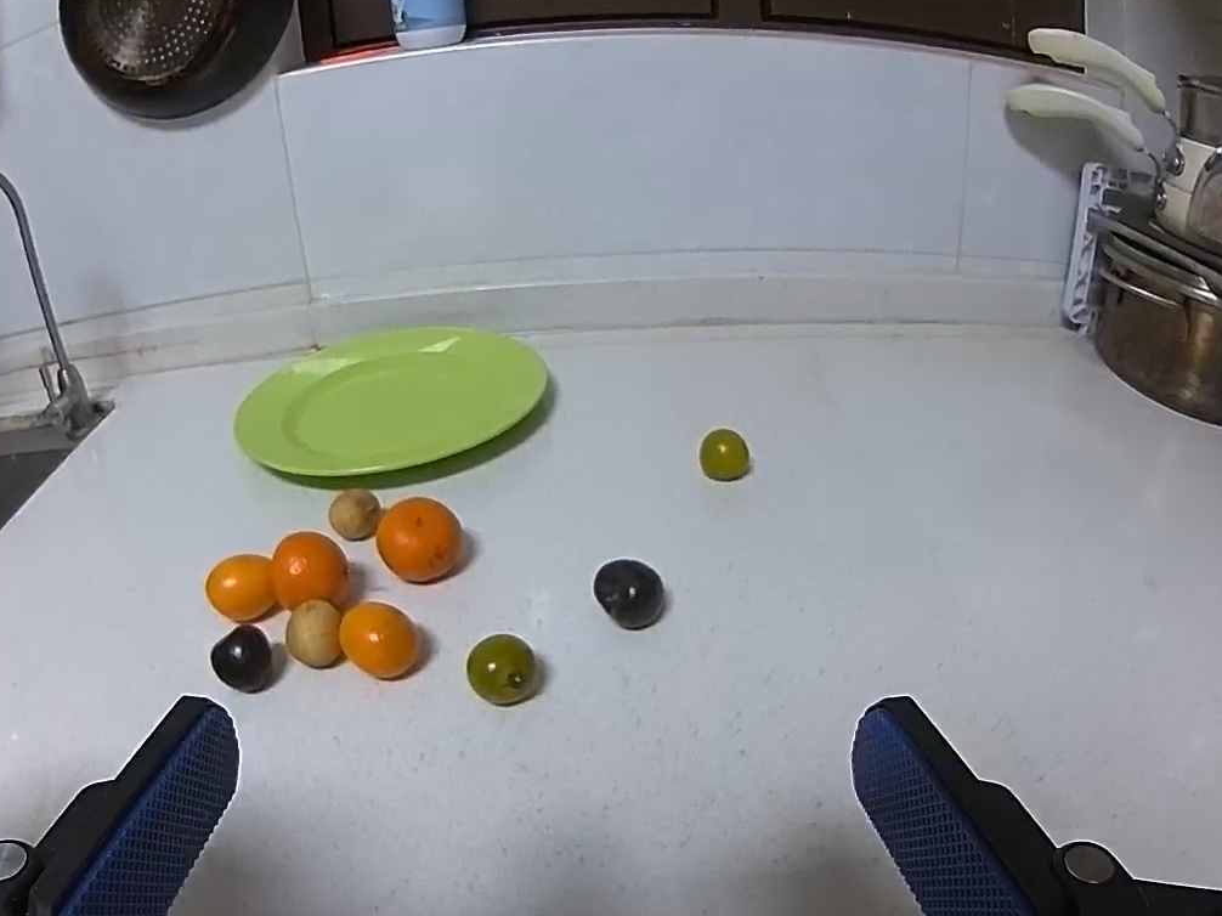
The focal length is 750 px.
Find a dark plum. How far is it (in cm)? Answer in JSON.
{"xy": [241, 659], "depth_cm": 29.3}
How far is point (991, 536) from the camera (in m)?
0.35
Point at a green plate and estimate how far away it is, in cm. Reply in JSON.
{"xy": [392, 400], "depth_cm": 52.3}
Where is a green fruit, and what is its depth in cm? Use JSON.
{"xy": [502, 667], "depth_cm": 28.1}
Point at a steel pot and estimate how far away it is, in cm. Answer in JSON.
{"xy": [1180, 361], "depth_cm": 42.8}
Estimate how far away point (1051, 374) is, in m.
0.51
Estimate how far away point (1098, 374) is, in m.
0.51
